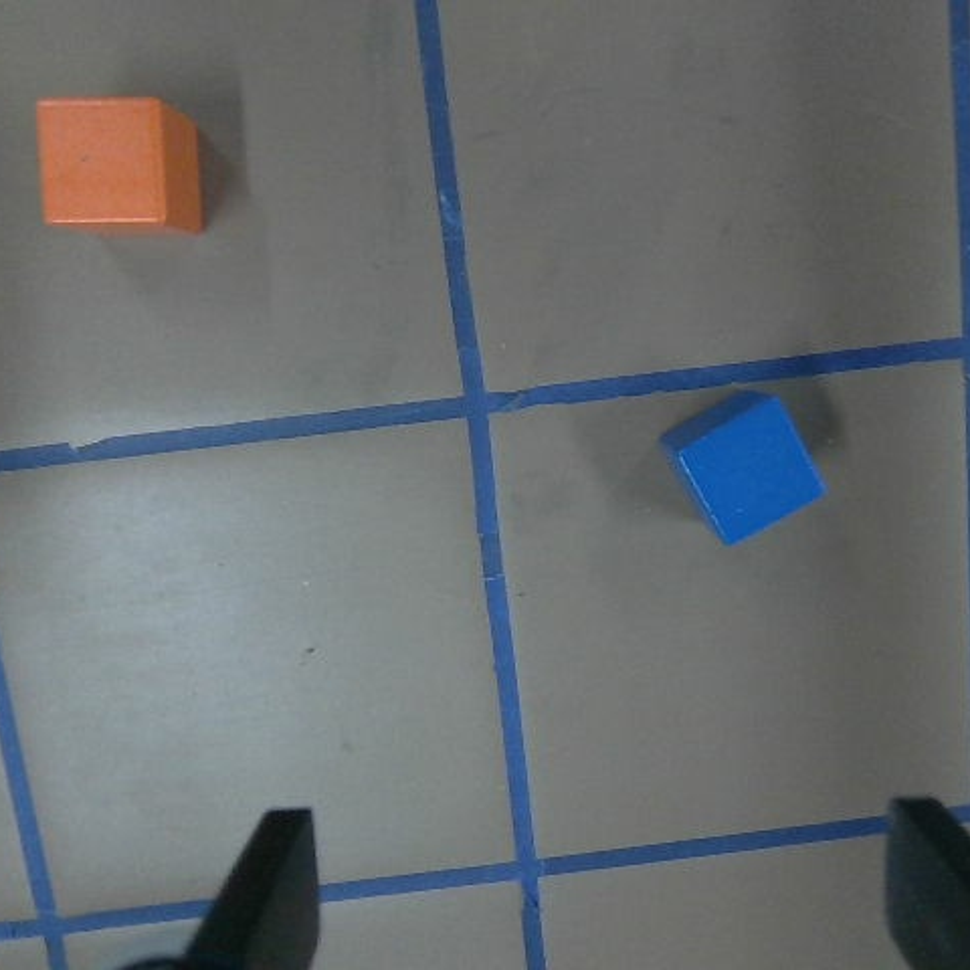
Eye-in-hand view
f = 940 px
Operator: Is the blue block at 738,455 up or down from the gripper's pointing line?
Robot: up
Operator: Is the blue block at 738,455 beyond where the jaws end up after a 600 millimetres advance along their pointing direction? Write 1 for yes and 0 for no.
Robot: 0
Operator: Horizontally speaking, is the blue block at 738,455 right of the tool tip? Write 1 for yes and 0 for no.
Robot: 1
